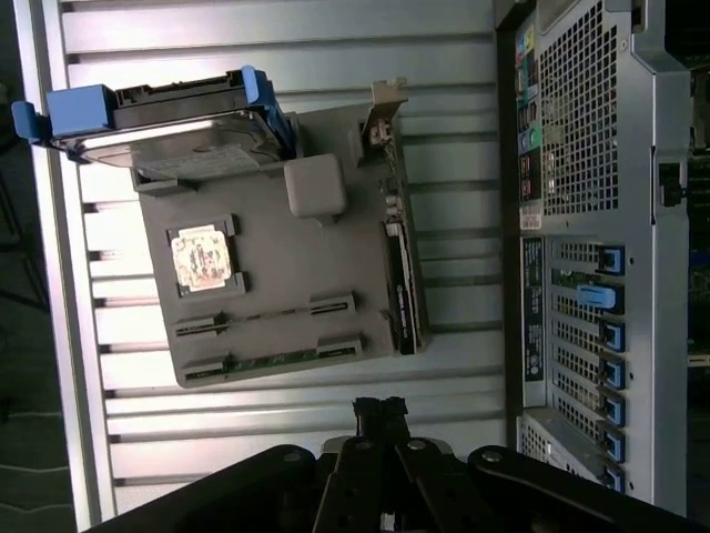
* **camera range to the surface at 401,207:** 11 inches
* **depth to the surface at 547,53:** 11 inches
* **the surface at 51,433 / the surface at 348,321 distance:** 51 inches
* **the surface at 598,469 observed depth:** 10 inches
* **dist the surface at 598,469 to the surface at 194,432:** 12 inches
* **depth of the surface at 591,68:** 9 inches
* **closest to lens, the surface at 51,433 or the surface at 348,321:** The surface at 348,321
